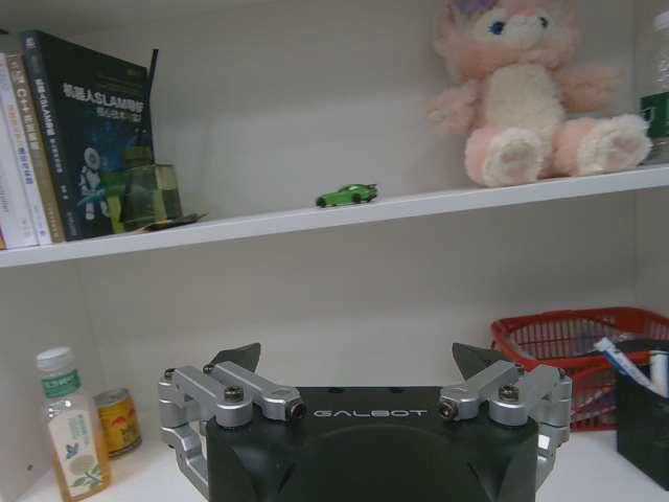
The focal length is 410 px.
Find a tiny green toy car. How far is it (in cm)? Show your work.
Location: (351, 194)
Opposite edges: (317, 199), (377, 191)
Size in pixels = sqrt((377 - 317)**2 + (199 - 191)**2) = 61 px
Physical size ~ 7.8 cm
Depth = focal length * physical size / size in pixels = 410 * 7.8 / 61 = 52.4 cm
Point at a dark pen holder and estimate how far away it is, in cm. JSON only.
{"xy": [642, 408], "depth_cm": 45.9}
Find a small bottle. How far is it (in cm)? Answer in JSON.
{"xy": [82, 470], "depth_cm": 55.0}
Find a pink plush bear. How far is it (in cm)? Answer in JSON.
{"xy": [507, 49], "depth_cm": 51.8}
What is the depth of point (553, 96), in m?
0.519
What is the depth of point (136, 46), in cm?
66.6
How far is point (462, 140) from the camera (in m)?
0.654
